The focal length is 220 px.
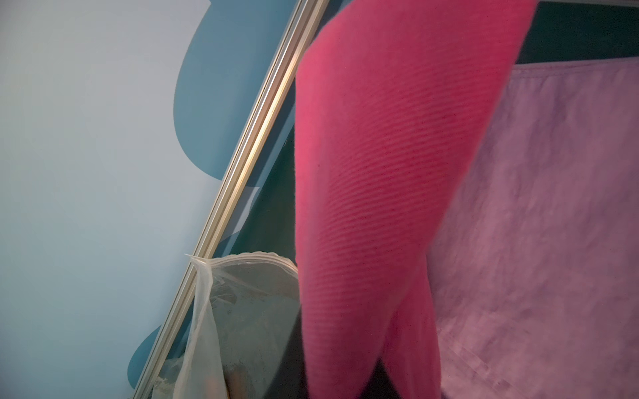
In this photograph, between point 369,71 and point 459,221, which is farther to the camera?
point 459,221

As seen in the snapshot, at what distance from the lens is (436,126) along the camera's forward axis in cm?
5.8

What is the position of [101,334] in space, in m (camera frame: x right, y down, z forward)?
(-0.477, 0.292, 0.489)

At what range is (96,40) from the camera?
256 mm

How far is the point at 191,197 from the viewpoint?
0.423 meters

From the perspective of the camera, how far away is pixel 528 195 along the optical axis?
0.164 m

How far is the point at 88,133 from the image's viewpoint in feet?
0.975

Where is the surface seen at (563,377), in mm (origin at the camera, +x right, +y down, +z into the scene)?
(145, 103, 133)

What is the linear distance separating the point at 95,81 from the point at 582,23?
0.482 m

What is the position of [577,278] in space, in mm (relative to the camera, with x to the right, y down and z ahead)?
(161, 51, 140)

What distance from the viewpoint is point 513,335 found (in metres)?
0.154

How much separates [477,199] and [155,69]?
39.8 centimetres

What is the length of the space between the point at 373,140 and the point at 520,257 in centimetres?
17.3

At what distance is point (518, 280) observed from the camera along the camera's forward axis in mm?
159

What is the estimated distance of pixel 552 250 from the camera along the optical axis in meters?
0.150

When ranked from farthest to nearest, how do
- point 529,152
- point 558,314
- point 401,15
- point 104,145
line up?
1. point 104,145
2. point 529,152
3. point 558,314
4. point 401,15

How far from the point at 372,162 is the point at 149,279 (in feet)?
1.935

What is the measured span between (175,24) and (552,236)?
429mm

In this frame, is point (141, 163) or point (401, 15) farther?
point (141, 163)

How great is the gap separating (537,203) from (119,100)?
0.457m

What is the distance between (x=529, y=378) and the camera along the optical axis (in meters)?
0.144

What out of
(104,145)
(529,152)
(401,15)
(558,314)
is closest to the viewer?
(401,15)
